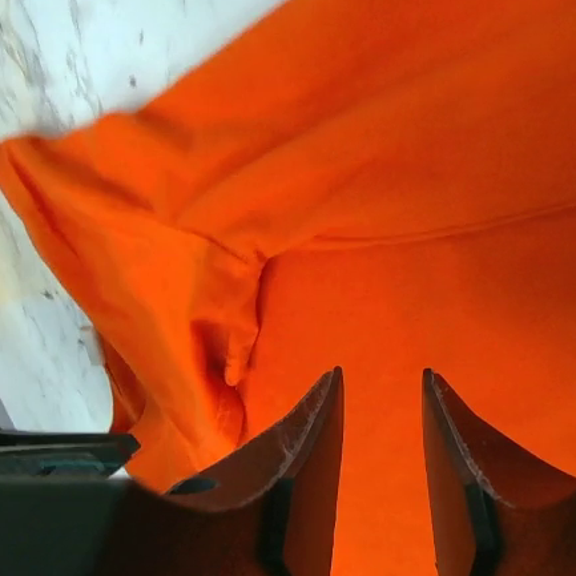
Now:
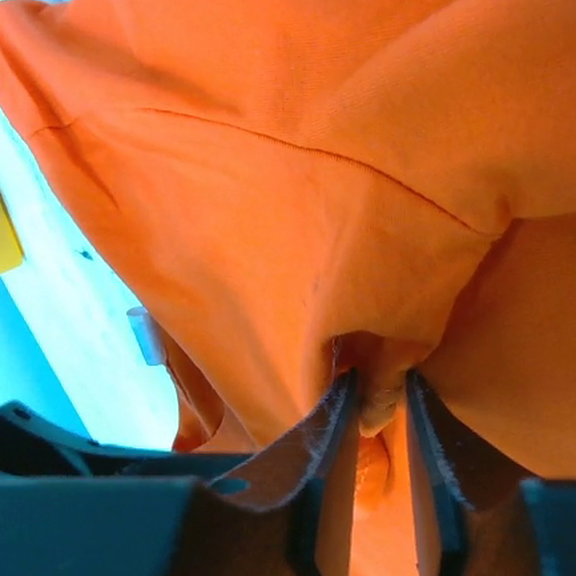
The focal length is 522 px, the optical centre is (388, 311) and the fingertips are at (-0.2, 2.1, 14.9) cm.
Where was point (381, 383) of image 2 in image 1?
[234, 355]
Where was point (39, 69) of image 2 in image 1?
[35, 177]
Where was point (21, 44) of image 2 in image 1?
[25, 162]
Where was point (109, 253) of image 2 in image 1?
[72, 289]
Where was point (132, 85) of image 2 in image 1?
[93, 190]
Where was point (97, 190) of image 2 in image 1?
[66, 248]
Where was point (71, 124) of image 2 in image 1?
[52, 208]
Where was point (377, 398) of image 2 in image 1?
[231, 364]
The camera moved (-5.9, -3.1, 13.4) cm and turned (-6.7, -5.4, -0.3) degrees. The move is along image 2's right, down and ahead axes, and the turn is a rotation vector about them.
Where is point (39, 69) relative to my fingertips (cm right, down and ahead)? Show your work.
In image 1: (35, 177)
Lens distortion: small
With the camera's turn undone = (35, 177) rotated by (6.7, 5.4, 0.3) degrees = (92, 118)
Disparity in x = 92 - 39 = 53 px
Pixels from centre = 92 - 388 = -296 px
Depth = (focal length * move right - pixels from centre * move ahead) / disparity = (522 * (-5.9) - (-296) * 13.4) / 53 = (-3079.8 - (-3966.4)) / 53 = 886.6 / 53 = 16.7 cm
Right of the camera ≈ -11.3 cm
Down from the camera ≈ -7.9 cm
Offset = (right, down, depth) - fingertips = (-11.3, -7.9, 16.7) - (-0.2, 2.1, 14.9) = (-11.1, -10.0, 1.8) cm
Would the fingertips close on that exact spot? no
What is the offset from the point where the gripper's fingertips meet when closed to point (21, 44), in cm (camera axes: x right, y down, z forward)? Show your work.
In image 1: (25, 162)
Lens distortion: small
With the camera's turn undone = (25, 162) rotated by (6.7, 5.4, 0.3) degrees = (82, 103)
Disparity in x = 82 - 21 = 61 px
Pixels from centre = 82 - 388 = -306 px
Depth = (focal length * move right - pixels from centre * move ahead) / disparity = (522 * (-5.9) - (-306) * 13.4) / 61 = (-3079.8 - (-4100.4)) / 61 = 1020.6 / 61 = 16.7 cm
Right of the camera ≈ -11.9 cm
Down from the camera ≈ -8.7 cm
Offset = (right, down, depth) - fingertips = (-11.9, -8.7, 16.7) - (-0.2, 2.1, 14.9) = (-11.7, -10.8, 1.8) cm
Would the fingertips close on that exact spot? no
